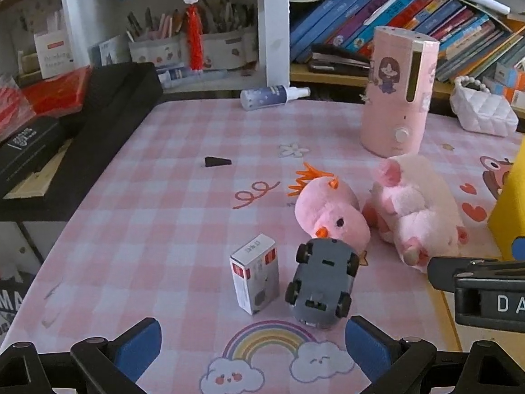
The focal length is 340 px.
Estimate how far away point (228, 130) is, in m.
0.463
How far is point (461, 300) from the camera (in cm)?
10.7
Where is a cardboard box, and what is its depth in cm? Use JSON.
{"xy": [254, 264], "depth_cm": 21.8}
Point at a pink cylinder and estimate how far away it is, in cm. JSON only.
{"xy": [402, 70], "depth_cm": 31.9}
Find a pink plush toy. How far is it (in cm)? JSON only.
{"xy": [412, 207], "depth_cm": 24.8}
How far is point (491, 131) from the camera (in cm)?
46.7
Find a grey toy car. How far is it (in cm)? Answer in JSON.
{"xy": [319, 290], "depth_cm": 21.4}
